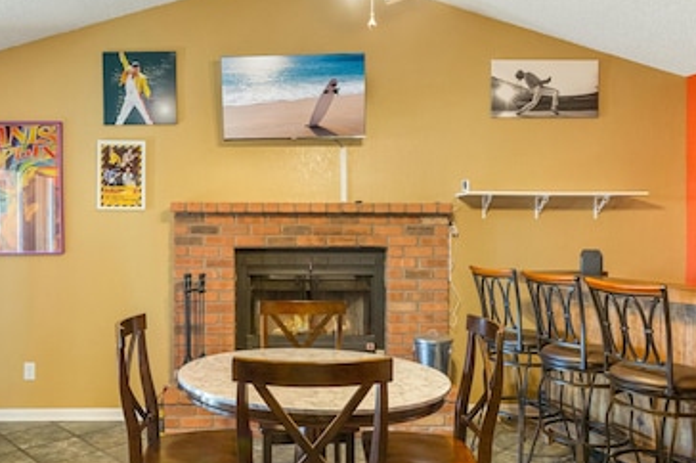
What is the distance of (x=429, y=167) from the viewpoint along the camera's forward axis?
403 centimetres

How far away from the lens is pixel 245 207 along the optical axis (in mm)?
3729

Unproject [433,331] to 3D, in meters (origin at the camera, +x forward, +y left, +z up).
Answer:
(3.92, -0.57, -0.69)

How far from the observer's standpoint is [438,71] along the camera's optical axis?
402 centimetres

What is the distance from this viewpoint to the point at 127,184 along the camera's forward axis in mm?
3760

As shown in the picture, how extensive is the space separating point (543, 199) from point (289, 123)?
6.14 feet

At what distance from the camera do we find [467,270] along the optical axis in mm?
4045

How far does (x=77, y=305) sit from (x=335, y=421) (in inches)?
111

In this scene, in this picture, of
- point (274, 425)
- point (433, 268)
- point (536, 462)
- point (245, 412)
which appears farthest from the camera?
point (433, 268)

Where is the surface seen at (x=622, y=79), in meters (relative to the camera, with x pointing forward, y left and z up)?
(4.13, -1.95, 1.10)

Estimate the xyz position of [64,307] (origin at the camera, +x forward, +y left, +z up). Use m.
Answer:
(3.75, 2.01, -0.53)

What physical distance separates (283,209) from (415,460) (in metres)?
2.02

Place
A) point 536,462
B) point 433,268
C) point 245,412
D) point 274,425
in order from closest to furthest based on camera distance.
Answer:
point 245,412, point 274,425, point 536,462, point 433,268

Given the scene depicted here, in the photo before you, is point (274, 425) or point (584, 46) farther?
point (584, 46)

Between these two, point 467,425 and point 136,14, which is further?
point 136,14

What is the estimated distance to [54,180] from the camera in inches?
145

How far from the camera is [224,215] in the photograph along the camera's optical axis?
3.76m

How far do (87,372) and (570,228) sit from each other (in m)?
3.59

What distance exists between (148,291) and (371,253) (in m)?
1.60

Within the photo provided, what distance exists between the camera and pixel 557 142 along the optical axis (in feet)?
13.5

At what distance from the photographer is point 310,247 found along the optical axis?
3.84 m

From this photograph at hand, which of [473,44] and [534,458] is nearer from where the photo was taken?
[534,458]

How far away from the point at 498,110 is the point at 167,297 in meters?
2.72
